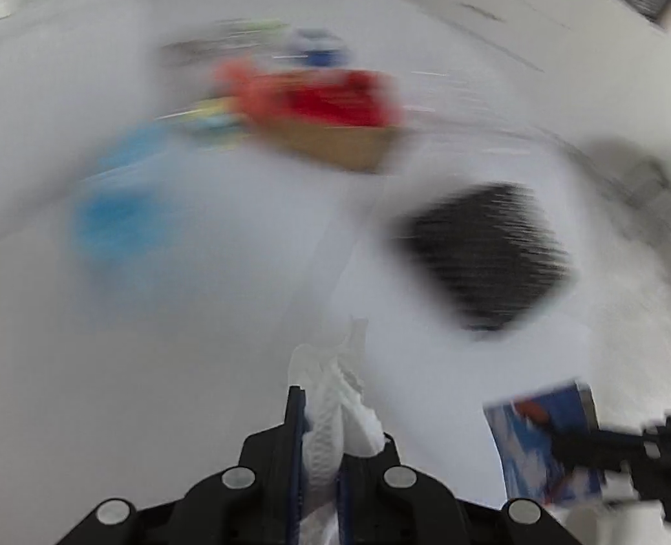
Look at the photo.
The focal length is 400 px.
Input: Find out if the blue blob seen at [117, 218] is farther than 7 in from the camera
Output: yep
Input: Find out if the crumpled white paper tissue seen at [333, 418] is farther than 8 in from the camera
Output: nope
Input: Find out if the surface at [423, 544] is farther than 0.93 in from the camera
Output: yep
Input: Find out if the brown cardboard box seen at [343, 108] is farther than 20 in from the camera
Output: nope
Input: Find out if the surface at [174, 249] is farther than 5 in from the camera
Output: yep
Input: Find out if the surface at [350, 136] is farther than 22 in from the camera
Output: nope
